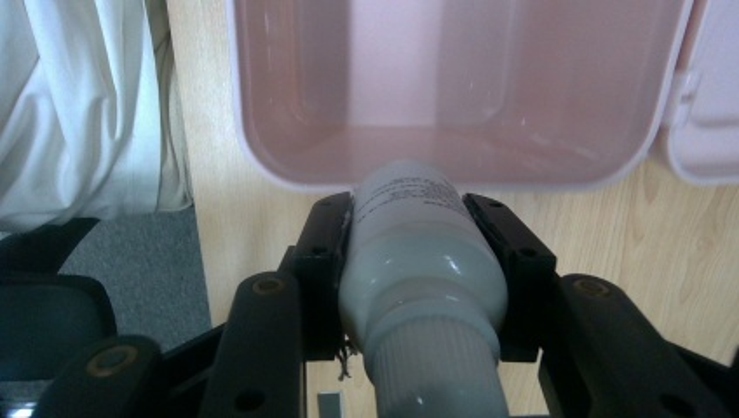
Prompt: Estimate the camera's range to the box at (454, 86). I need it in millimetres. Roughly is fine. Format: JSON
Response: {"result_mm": 253}

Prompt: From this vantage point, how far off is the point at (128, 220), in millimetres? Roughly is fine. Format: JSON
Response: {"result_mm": 881}

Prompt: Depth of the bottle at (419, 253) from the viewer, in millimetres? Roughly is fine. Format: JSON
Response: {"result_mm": 69}

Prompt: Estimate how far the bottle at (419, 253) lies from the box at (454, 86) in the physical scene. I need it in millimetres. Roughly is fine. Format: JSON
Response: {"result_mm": 210}

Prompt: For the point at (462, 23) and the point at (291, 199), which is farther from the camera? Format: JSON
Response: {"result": "point at (291, 199)"}

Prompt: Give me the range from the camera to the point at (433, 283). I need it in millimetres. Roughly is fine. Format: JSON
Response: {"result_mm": 66}

